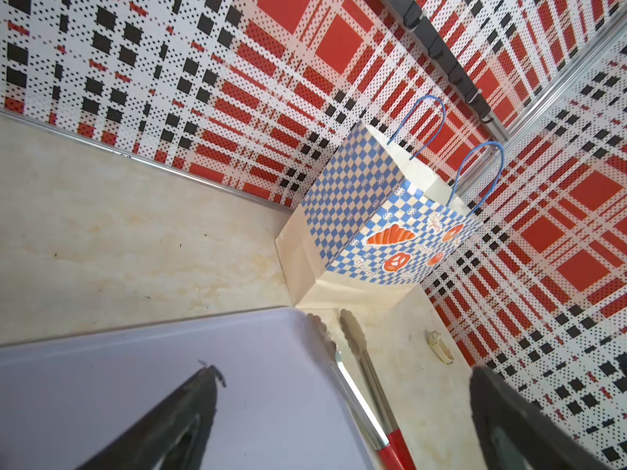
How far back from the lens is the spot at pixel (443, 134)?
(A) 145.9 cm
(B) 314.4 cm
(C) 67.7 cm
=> (C) 67.7 cm
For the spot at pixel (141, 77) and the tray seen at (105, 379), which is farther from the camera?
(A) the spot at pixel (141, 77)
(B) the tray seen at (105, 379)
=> (A) the spot at pixel (141, 77)
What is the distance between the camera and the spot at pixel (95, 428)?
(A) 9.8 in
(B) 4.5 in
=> (A) 9.8 in
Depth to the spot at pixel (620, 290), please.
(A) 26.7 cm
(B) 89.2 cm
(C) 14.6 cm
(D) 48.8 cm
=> (D) 48.8 cm
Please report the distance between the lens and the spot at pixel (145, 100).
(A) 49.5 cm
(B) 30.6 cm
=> (A) 49.5 cm
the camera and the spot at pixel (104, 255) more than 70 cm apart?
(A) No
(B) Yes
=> (A) No
